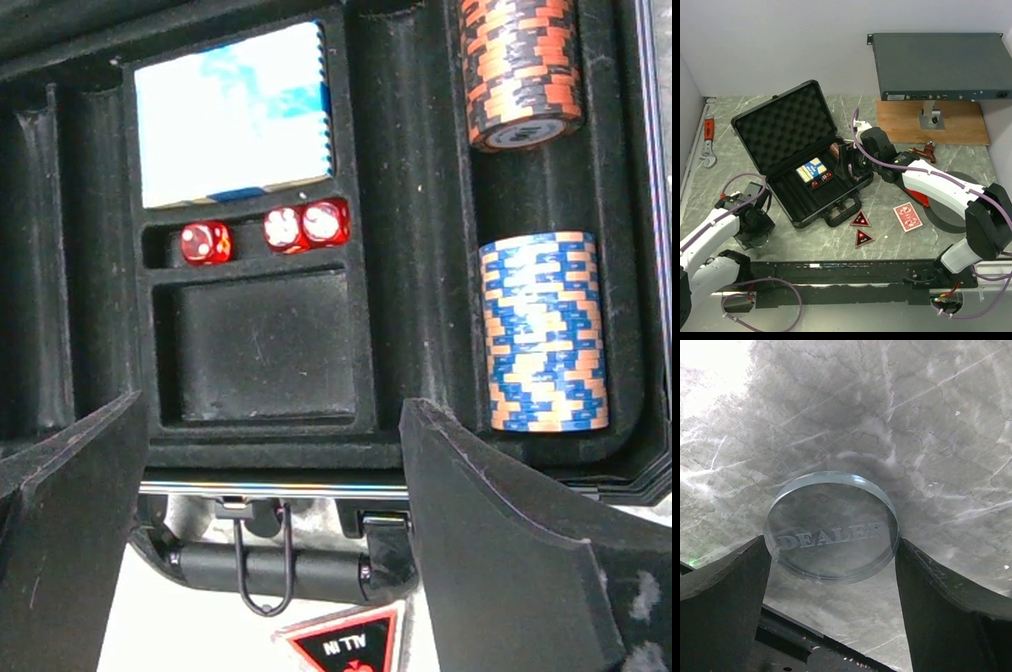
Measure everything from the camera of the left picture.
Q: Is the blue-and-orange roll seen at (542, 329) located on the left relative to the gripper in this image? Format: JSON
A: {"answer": false}
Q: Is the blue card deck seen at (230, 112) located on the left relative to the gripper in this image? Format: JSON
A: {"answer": true}
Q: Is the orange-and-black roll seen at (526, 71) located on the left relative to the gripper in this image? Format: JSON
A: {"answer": false}
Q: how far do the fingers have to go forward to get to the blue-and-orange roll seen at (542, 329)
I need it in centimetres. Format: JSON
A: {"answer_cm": 5.0}
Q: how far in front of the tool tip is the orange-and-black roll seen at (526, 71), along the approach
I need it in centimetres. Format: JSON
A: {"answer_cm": 11.8}
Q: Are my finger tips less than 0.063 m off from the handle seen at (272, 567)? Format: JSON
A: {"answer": false}
